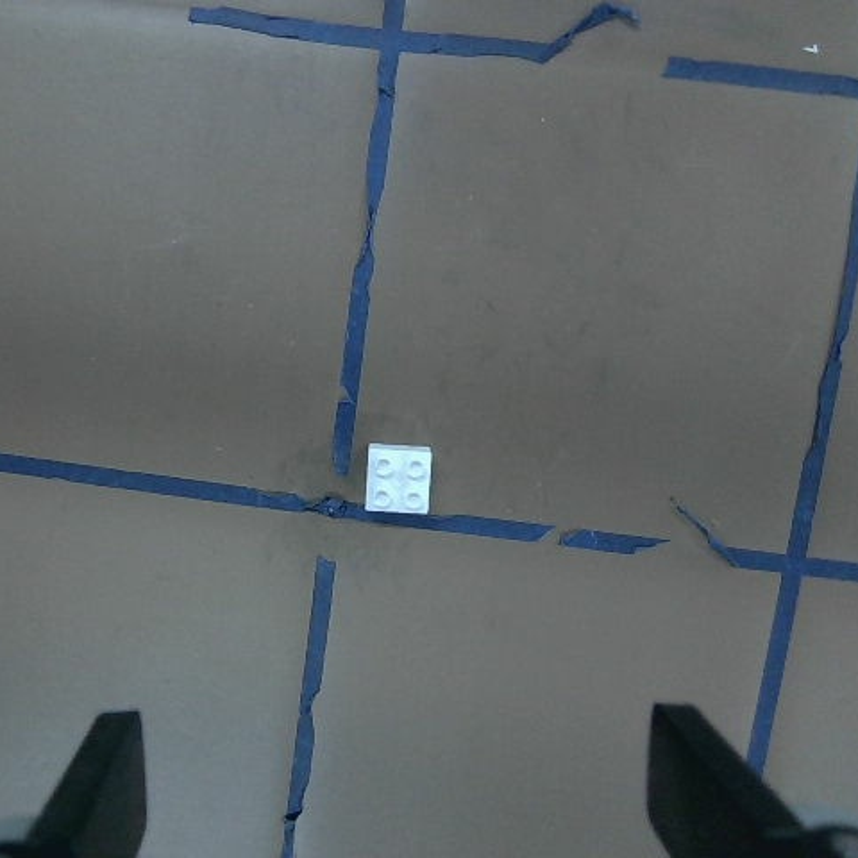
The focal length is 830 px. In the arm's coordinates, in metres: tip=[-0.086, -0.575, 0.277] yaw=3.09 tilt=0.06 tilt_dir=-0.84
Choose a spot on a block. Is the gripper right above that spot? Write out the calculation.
Block: at (395, 469)
Spot straight below the gripper: (379, 510)
Error right in the image ~ 0.009 m
Error up in the image ~ 0.020 m
Image right, in the arm's axes = (cos(yaw), sin(yaw)) = (cos(3.09), sin(3.09)) = (-0.999, 0.052)
Image up, in the arm's axes = (-sin(yaw), cos(yaw)) = (-0.052, -0.999)
Move = error right * image right + error up * image up = 0.009 * (-0.999, 0.052) + 0.020 * (-0.052, -0.999) = (-0.010, -0.020) m
Target = tip + move = (-0.086, -0.575) + (-0.010, -0.020) = (-0.096, -0.595) m
Length of the move = sqrt((-0.010)**2 + (-0.020)**2) = 0.022 m
Lined up (within 0.02 m)? 0.022 >= 0.02, so no
